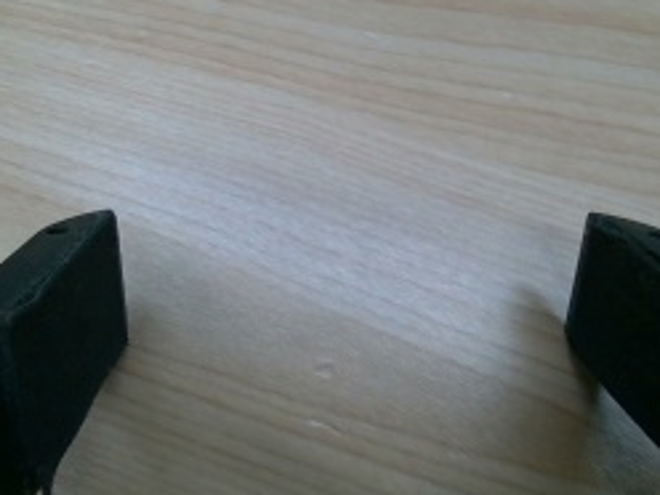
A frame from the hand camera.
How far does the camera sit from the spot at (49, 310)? 6.5 centimetres
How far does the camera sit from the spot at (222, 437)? 9.4 centimetres
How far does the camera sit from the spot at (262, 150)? 11.8 centimetres
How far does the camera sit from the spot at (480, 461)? 9.5 centimetres
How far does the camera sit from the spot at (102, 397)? 9.5 centimetres
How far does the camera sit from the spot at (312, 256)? 10.9 centimetres
